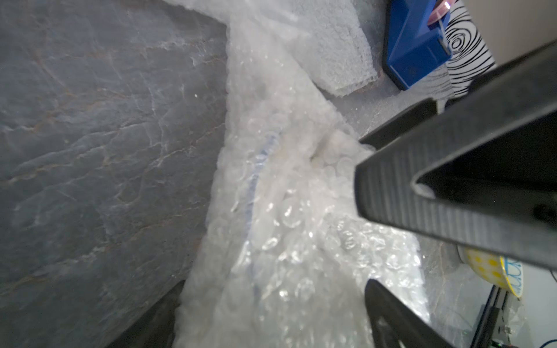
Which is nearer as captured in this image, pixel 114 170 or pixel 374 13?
pixel 114 170

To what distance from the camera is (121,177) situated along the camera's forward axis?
3.95 inches

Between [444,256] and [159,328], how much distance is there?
36.4 centimetres

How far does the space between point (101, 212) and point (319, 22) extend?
0.781ft

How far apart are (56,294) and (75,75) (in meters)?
0.095

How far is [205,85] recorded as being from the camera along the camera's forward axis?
131 mm

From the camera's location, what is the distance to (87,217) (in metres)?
0.092

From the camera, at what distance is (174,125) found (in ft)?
0.386

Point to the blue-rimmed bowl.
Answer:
(254, 186)

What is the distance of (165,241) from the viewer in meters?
0.106

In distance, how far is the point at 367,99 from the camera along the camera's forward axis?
235 millimetres

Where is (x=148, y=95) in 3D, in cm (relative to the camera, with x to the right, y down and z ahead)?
(-7.4, -4.3, 11.2)

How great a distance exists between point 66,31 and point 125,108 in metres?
0.040

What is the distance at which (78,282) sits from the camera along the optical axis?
0.087 meters

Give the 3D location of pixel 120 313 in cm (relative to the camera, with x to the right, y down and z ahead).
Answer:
(-7.5, 6.2, 9.2)

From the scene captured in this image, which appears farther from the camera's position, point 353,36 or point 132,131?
point 353,36

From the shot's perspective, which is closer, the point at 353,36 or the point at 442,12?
the point at 353,36

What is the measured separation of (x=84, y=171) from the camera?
0.307ft
